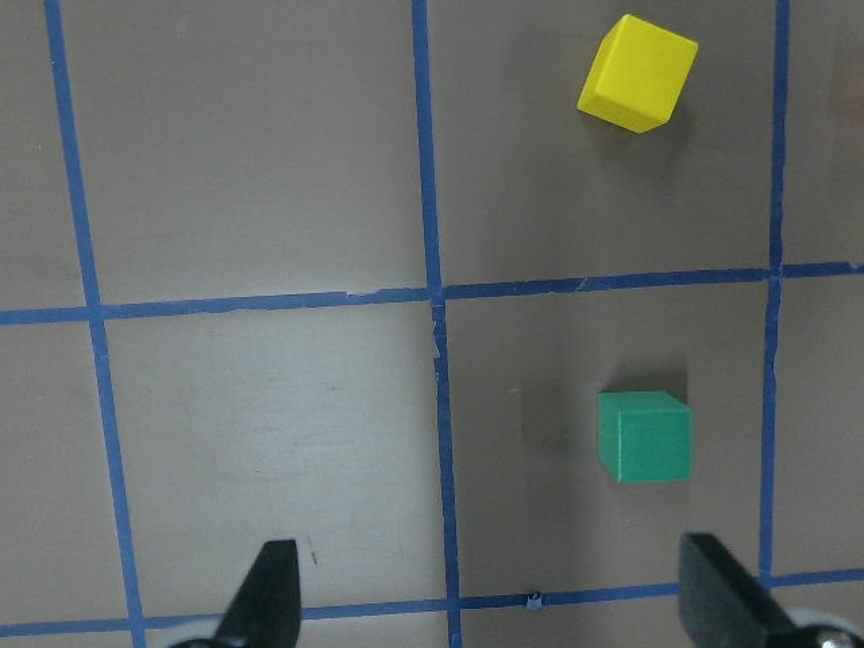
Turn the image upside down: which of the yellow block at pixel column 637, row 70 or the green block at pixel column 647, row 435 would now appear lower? The yellow block
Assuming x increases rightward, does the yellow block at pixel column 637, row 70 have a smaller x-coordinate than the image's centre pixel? No
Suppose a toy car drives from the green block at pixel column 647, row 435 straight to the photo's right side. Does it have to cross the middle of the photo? No
